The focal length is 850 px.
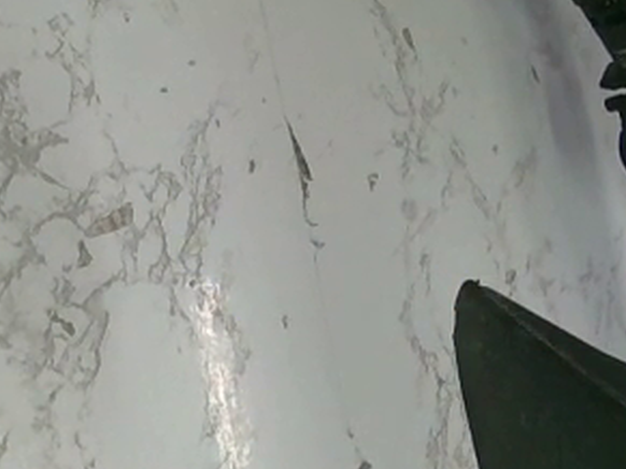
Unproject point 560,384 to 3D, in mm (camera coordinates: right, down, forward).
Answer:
(30, 18, 107)

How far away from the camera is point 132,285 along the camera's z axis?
367 millimetres

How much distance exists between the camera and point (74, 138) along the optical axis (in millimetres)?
358

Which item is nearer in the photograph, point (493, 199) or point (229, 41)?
point (229, 41)

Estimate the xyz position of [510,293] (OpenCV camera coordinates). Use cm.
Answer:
(12.2, 3.7, 54.6)

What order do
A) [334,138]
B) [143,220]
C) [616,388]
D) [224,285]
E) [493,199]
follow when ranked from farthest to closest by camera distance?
1. [493,199]
2. [334,138]
3. [224,285]
4. [143,220]
5. [616,388]

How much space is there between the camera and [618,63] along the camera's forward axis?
1.820 ft

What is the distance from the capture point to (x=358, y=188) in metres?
0.47

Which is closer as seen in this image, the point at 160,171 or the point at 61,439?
the point at 61,439

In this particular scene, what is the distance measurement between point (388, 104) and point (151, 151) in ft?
0.55

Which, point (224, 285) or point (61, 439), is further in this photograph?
point (224, 285)

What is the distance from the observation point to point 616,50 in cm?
54.9

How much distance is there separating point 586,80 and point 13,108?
0.45 meters

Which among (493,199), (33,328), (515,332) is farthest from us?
(493,199)

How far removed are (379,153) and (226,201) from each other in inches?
4.49

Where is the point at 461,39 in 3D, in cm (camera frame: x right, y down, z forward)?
(9.5, -12.6, 55.3)

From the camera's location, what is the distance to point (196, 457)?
378 millimetres

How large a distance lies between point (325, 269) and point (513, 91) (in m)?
0.22

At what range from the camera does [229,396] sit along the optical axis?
0.39m

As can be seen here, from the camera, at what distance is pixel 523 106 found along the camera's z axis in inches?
23.08

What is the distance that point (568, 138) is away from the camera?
61.7 centimetres

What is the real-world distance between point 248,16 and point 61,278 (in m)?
0.17

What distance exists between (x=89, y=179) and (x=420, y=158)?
0.22 m
